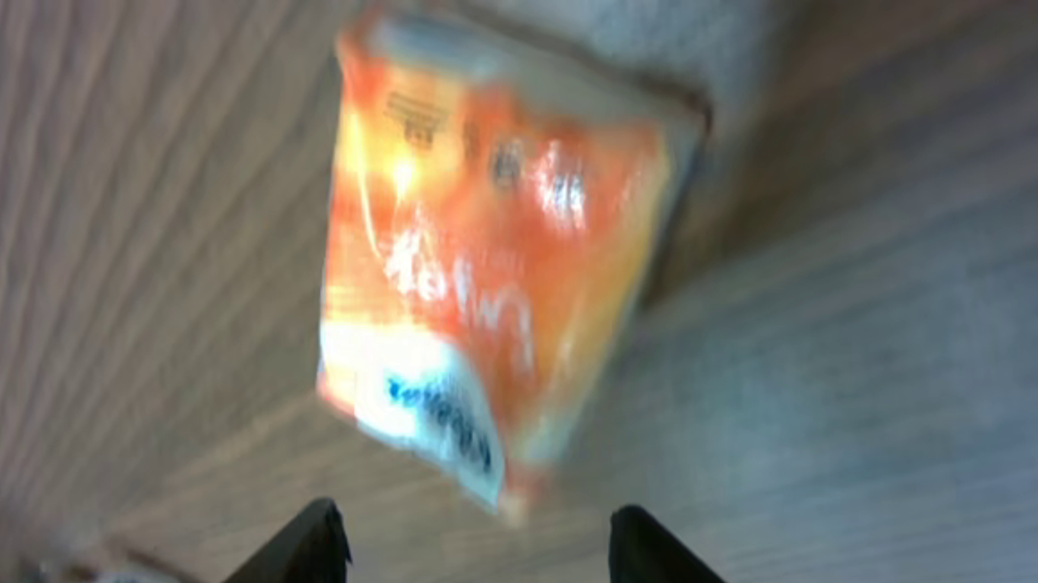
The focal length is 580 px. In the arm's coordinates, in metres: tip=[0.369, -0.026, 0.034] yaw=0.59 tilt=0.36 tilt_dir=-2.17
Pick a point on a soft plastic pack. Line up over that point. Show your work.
Soft plastic pack: pixel (516, 160)
Going straight down, the gripper lands at: (511, 484)
Error right in the image: about -0.001 m
Error up in the image: about 0.058 m
Image right, in the arm's axes = (cos(yaw), sin(yaw)) = (cos(0.59), sin(0.59)) = (0.831, 0.556)
Image up, in the arm's axes = (-sin(yaw), cos(yaw)) = (-0.556, 0.831)
Move = error right * image right + error up * image up = -0.001 * (0.831, 0.556) + 0.058 * (-0.556, 0.831) = (-0.033, 0.048) m
Goal = tip + move = (0.369, -0.026) + (-0.033, 0.048) = (0.336, 0.022) m
Length of the move = sqrt((-0.033)^2 + 0.048^2) = 0.058 m
Lined up before the move (within 0.02 m)? 0.058 >= 0.02, so no
